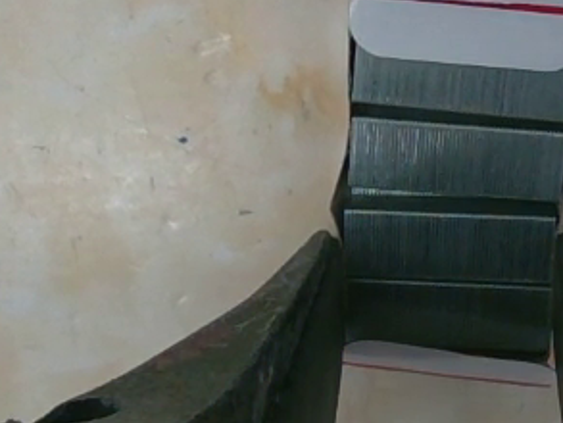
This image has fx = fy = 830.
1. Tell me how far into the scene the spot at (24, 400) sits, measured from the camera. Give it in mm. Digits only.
172
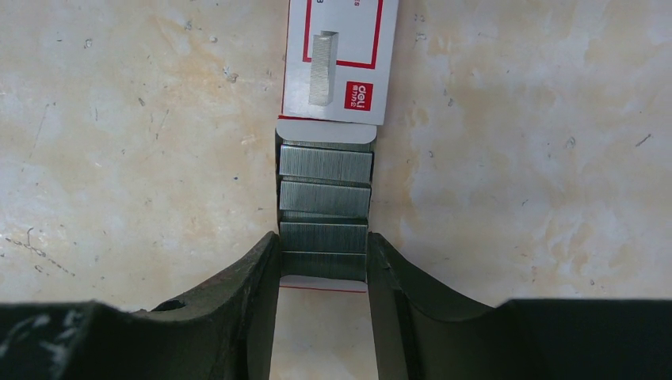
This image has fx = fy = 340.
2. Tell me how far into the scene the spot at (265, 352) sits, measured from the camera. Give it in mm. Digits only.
99
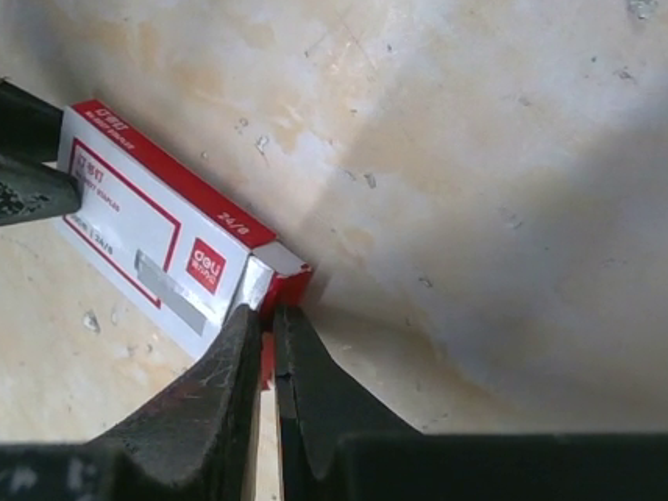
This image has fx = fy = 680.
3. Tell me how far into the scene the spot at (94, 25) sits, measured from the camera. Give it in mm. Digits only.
169
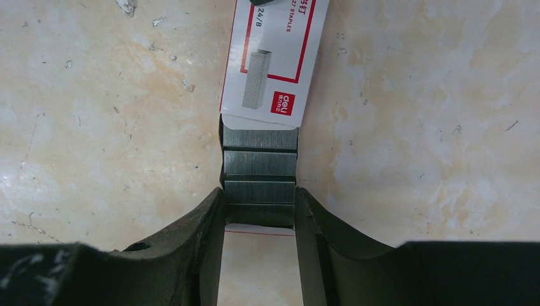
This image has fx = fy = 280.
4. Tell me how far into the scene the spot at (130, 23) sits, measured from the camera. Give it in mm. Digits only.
125
